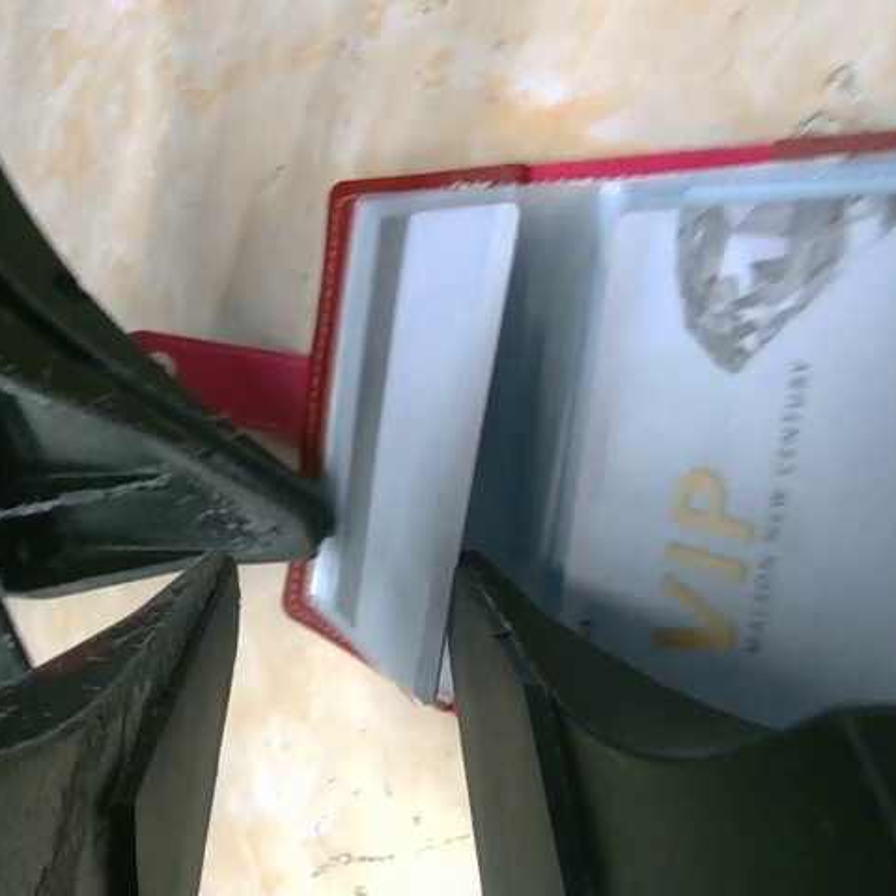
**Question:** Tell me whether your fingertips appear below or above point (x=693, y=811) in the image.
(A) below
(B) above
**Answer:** (B) above

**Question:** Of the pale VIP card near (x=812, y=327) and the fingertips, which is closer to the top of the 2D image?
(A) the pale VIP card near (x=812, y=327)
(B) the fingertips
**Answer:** (A) the pale VIP card near (x=812, y=327)

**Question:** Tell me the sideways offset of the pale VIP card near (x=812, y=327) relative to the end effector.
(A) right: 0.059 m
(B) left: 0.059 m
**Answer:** (A) right: 0.059 m

